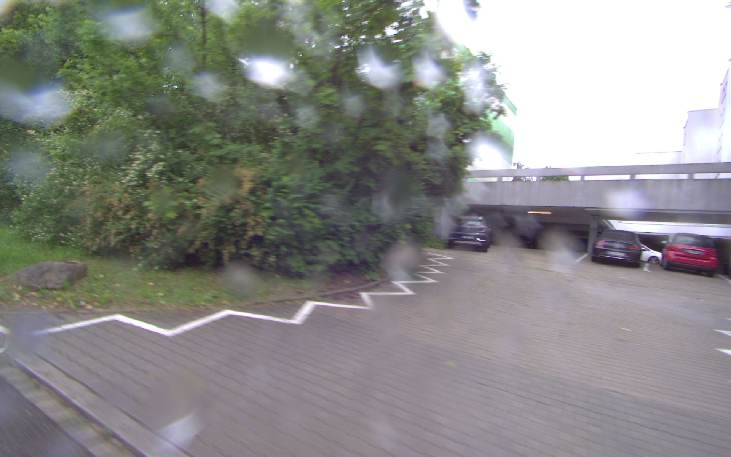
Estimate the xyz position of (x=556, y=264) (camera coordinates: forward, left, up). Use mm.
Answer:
(15361, -7728, -1005)

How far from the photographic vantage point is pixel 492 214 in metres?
28.4

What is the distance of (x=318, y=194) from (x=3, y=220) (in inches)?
401

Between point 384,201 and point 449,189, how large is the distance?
4343mm

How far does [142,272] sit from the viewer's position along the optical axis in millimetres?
6749

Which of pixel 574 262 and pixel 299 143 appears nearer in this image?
pixel 299 143

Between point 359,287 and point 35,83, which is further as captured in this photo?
point 35,83

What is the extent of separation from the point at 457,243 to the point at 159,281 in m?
13.3

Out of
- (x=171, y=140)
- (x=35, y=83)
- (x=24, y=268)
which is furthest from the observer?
(x=35, y=83)

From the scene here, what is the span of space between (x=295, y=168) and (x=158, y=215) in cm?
240

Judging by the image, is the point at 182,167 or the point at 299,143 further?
the point at 299,143

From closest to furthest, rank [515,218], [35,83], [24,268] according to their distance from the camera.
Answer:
[24,268] < [35,83] < [515,218]

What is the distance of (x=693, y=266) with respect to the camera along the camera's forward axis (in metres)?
14.7

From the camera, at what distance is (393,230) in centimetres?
856

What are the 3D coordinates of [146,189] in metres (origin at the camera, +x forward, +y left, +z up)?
(6.91, 4.07, 0.86)

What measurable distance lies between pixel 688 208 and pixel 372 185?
16.3 metres

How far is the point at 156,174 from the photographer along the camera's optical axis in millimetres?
6350

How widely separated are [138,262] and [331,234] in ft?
12.8

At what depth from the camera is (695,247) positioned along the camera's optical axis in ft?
48.5

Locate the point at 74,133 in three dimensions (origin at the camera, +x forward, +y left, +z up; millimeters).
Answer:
(9101, 7081, 2453)

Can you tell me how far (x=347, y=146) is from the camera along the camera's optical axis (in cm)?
785

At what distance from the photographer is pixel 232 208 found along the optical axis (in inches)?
238

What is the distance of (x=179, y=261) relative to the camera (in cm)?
700
